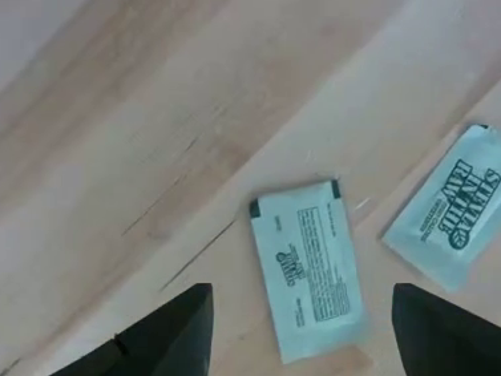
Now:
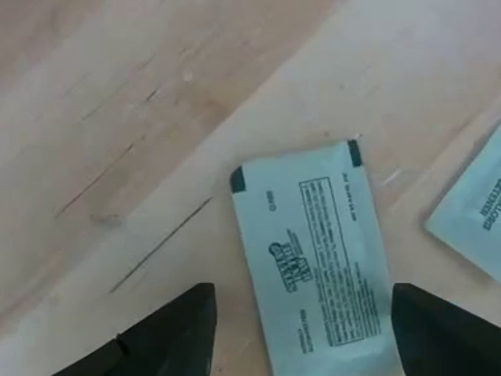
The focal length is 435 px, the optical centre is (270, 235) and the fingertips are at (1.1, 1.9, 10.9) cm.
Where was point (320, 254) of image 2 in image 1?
[311, 260]
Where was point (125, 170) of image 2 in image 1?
[172, 200]
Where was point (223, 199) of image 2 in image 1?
[244, 222]
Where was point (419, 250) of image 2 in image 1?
[377, 256]
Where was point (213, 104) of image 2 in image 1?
[236, 151]
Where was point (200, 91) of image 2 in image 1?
[226, 141]
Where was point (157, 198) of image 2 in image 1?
[196, 221]
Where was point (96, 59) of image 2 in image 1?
[150, 115]
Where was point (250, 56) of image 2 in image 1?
[263, 115]
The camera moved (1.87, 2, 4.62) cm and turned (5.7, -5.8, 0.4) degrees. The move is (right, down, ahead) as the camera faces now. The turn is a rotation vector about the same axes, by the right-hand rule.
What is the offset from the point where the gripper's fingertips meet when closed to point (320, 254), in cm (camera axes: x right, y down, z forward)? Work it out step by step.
In image 1: (311, 260)
Lens distortion: small
With the camera's turn undone = (311, 260) rotated by (-5.7, 5.8, -0.4) degrees = (357, 304)
Shift in y = 304 - 254 = 50 px
Pixels from centre = 304 - 235 = 69 px
Depth = (focal length * move down - pixels from centre * move ahead) / shift = (435 * 2 - 69 * 4.62) / 50 = (870 - 318.78) / 50 = 551.22 / 50 = 11.0 cm
Right of the camera = (x - centre x) * depth / focal length = (320 - 270) * 11.0 / 435 = 1.3 cm
Down from the camera = (y - centre y) * depth / focal length = (254 - 235) * 11.0 / 435 = 0.5 cm
From the fingertips = (right, down, depth) - fingertips = (1.3, 0.5, 11.0) - (1.1, 1.9, 10.9) = (0.2, -1.4, 0.1) cm
Would closing now pinch that exact spot? maybe
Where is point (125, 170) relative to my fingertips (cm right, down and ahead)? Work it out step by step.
In image 1: (172, 200)
Lens distortion: small
With the camera's turn undone = (172, 200) rotated by (-5.7, 5.8, -0.4) degrees = (218, 244)
Shift in x = 218 - 125 = 93 px
Pixels from centre = 218 - 270 = -52 px
Depth = (focal length * move right - pixels from centre * move ahead) / shift = (435 * 1.87 - (-52) * 4.62) / 93 = (813.45 - (-240.24)) / 93 = 1053.69 / 93 = 11.3 cm
Right of the camera = (x - centre x) * depth / focal length = (125 - 270) * 11.3 / 435 = -3.8 cm
Down from the camera = (y - centre y) * depth / focal length = (170 - 235) * 11.3 / 435 = -1.7 cm
From the fingertips = (right, down, depth) - fingertips = (-3.8, -1.7, 11.3) - (1.1, 1.9, 10.9) = (-4.9, -3.6, 0.4) cm
Would closing now pinch that exact spot? no
